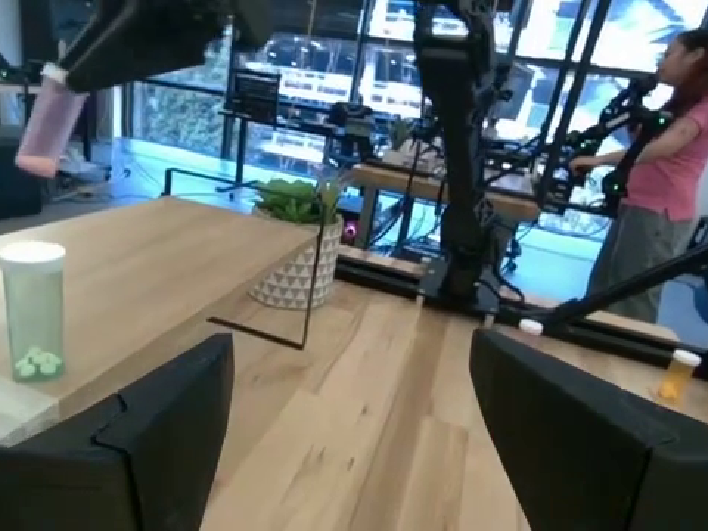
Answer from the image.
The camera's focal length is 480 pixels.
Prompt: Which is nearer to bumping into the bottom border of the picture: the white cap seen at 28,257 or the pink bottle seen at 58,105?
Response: the white cap

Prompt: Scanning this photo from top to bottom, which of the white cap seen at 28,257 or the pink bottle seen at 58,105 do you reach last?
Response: the white cap

